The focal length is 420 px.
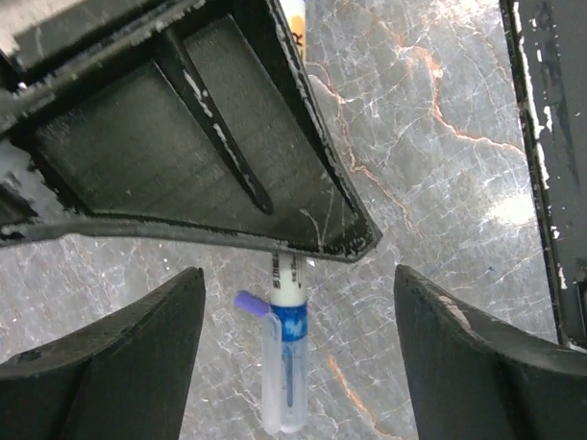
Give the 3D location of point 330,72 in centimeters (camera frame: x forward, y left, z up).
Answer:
(29.0, -2.6, 10.3)

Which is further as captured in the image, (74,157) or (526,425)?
(74,157)

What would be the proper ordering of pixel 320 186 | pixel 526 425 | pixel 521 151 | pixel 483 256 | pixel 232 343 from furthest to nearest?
pixel 232 343 → pixel 483 256 → pixel 521 151 → pixel 320 186 → pixel 526 425

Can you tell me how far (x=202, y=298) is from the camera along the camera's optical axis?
0.147 meters

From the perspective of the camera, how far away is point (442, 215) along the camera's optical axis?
28.6cm

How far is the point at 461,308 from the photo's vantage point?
3.95 inches

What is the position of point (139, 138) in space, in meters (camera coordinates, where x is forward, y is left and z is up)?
(0.094, 0.034, 0.018)

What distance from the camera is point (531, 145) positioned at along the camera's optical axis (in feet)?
0.855

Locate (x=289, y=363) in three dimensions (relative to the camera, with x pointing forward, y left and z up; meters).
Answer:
(0.124, 0.001, -0.043)

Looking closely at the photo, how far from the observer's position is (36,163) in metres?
0.080

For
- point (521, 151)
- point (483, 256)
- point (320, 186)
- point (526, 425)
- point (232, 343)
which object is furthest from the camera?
point (232, 343)

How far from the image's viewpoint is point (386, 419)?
13.02 inches

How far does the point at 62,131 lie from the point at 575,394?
0.325ft

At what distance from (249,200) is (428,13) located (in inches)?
8.82

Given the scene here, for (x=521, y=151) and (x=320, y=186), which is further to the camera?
(x=521, y=151)

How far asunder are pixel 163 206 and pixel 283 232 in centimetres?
3.2

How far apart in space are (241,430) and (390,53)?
33.9cm

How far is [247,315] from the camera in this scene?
0.350 m

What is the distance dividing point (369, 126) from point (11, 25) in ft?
0.806

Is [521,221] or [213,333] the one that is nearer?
[521,221]

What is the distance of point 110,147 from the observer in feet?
0.300

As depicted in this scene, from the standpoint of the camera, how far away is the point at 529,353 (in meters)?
0.074

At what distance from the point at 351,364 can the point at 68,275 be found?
0.279 metres
